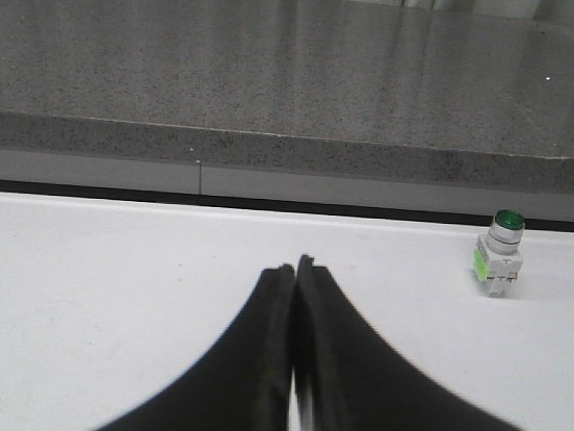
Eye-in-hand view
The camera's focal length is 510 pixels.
Depth of the spot at pixel x=463, y=85 from the viewer? No need to be exact. about 666 mm
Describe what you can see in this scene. A mostly bare white surface fills the lower part of the view, with a small white item with a green top standing on it at the right. Behind it is a grey strip and a speckled, dark grey-brown surface. Dark, blurry shapes, probably part of the gripper, reach in from the bottom edge.
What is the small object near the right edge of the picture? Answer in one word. Switch
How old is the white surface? I can't tell the age of the white surface from a photo.
Please tell me the depth of the spot at pixel x=124, y=329 as seen from the camera. No need to be exact. about 415 mm
what is distance of the green-capped white push-button switch at x=500, y=252 to the camera
No need to be exact. about 457 mm
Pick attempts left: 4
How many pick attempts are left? There are 4 pick attempts left.
